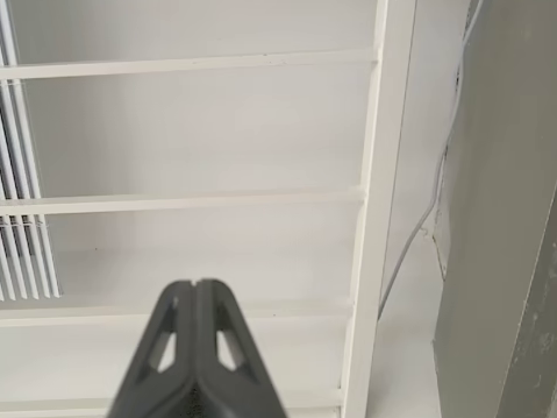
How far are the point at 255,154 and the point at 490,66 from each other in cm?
39.6

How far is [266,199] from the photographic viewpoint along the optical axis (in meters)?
0.830

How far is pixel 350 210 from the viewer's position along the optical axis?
1113 millimetres

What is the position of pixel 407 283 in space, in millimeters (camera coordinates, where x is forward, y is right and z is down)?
(1138, 245, 144)

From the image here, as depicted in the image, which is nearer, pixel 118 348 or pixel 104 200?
pixel 104 200

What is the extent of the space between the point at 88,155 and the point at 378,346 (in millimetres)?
640

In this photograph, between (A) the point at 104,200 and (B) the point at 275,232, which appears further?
(B) the point at 275,232

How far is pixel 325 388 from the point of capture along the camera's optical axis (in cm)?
101.5

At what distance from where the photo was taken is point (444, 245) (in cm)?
108.1

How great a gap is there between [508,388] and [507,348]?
0.193 feet

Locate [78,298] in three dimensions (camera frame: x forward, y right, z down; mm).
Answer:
(1032, -375, 169)

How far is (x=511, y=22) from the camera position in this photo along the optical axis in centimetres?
81.7

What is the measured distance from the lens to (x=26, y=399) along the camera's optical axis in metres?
0.960

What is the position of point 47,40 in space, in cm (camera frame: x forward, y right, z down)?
(92.8, -38.5, -28.6)

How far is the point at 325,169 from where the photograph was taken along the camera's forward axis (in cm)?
108.8

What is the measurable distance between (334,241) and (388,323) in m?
0.182

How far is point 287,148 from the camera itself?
1.062 meters

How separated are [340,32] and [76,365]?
29.39 inches

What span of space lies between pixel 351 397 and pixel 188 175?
48.7cm

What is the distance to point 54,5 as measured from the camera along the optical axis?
2.986ft
